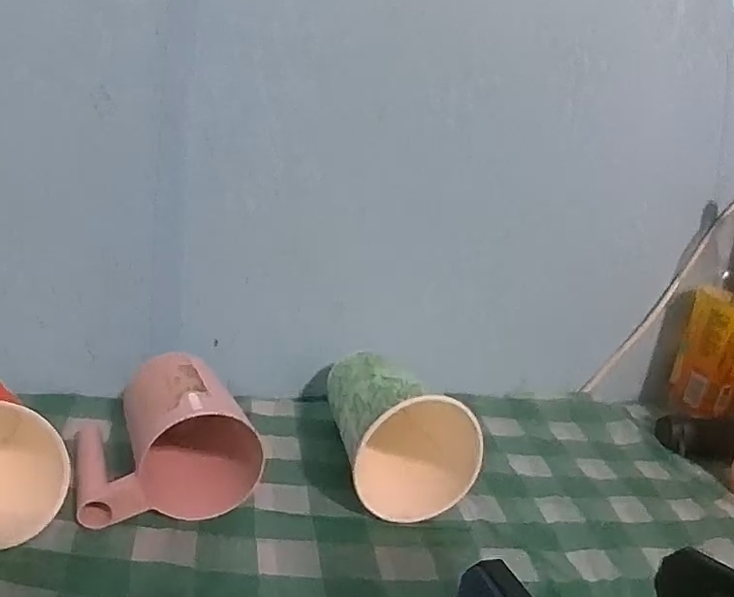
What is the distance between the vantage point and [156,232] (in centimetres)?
41.8

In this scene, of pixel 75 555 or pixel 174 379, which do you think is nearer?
pixel 75 555

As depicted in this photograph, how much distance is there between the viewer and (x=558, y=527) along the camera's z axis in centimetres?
39.0

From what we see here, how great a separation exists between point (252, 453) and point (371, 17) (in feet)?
1.057

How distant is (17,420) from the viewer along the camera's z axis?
0.267 metres

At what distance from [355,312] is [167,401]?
204mm

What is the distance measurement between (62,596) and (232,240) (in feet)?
0.921

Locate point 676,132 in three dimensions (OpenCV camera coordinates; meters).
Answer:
(0.324, -0.174, 0.535)

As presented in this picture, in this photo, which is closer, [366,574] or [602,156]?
[366,574]

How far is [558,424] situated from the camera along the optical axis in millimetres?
543

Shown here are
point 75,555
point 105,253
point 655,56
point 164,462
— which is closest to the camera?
point 75,555

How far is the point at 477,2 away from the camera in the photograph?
0.436m

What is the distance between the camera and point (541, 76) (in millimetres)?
473

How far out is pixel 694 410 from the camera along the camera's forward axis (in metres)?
0.567

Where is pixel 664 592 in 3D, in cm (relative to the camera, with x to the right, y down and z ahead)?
(9.0, 7.5, 13.9)

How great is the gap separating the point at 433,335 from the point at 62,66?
1.211 ft

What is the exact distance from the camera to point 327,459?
0.416 m

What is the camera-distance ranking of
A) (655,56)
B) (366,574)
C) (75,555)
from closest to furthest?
(75,555) < (366,574) < (655,56)

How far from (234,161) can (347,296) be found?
142mm

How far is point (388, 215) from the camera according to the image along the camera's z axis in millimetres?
473

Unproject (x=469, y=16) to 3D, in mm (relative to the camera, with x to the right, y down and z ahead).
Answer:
(94, -224, 438)

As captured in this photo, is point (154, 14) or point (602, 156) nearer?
point (154, 14)

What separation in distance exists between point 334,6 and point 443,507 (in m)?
0.356
